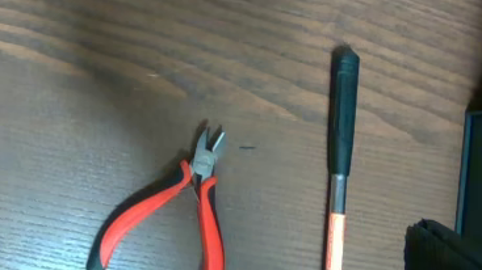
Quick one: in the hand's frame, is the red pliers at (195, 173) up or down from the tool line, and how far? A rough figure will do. 9 cm down
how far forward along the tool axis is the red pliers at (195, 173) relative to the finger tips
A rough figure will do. 14 cm
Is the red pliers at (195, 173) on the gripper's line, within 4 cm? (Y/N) N
